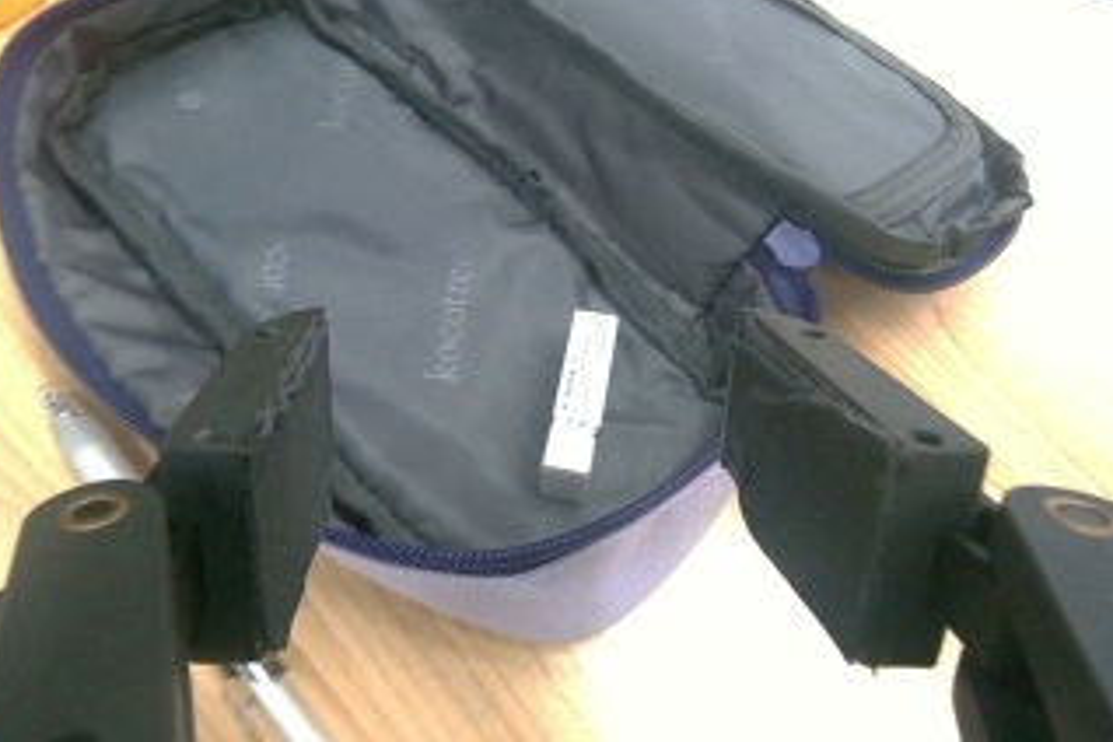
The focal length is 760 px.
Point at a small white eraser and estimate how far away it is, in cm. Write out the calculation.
Location: (579, 404)
Endpoints: (560, 498), (599, 313)
Size in the image = √((599 - 560)² + (498 - 313)²) = 189 px
True size ≈ 4.5 cm
Depth = focal length · true size / size in the image = 760 · 4.5 / 189 = 18.1 cm
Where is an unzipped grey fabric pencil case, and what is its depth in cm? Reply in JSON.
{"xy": [425, 253], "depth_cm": 21.2}
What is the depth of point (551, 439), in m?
0.168
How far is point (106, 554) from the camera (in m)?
0.061
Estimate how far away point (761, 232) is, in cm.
18.8
